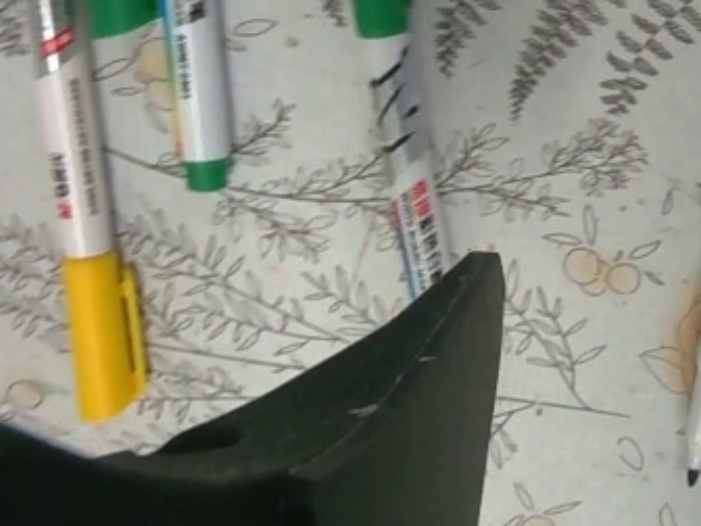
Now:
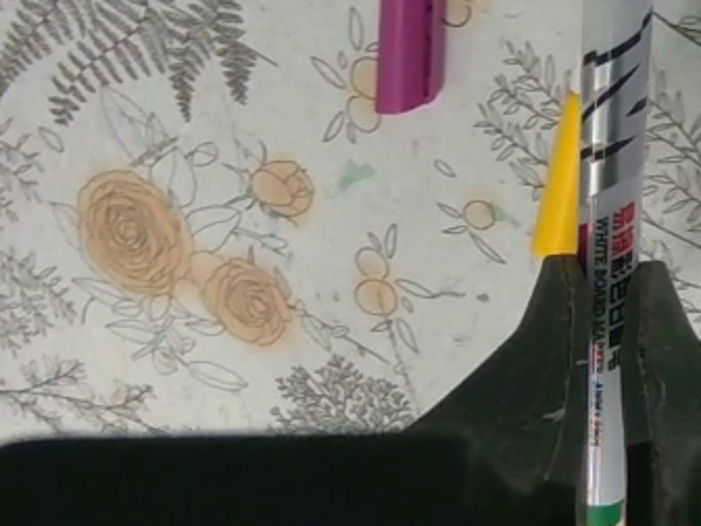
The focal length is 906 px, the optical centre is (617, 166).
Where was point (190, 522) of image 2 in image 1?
on the gripper
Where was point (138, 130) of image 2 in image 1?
out of view
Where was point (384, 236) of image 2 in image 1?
out of view
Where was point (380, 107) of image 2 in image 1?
out of view
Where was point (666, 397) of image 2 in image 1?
on the gripper
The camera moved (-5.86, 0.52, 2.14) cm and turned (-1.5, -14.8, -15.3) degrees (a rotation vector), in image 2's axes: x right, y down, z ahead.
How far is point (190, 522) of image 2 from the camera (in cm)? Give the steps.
Same point in image 1: it moves with the camera, so can't triangulate
Estimated depth ≈ 3.3 cm
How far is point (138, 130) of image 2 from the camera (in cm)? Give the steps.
Same point in image 1: out of view, so can't triangulate
Estimated depth ≈ 25.0 cm
